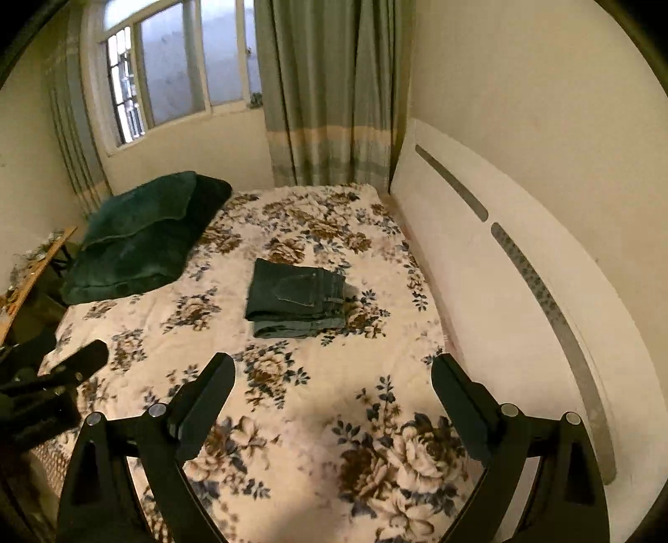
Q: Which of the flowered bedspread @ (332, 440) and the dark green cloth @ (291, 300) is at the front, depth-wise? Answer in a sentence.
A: From the camera's viewpoint, the closer of the flowered bedspread and the dark green cloth @ (291, 300) is the flowered bedspread.
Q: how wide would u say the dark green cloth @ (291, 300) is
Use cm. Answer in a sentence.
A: The real-world width of the dark green cloth @ (291, 300) is close to 27.7 centimeters.
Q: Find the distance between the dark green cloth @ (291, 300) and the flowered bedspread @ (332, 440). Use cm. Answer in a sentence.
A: distance from the dark green cloth @ (291, 300) to the flowered bedspread @ (332, 440) is roughly 38.4 centimeters
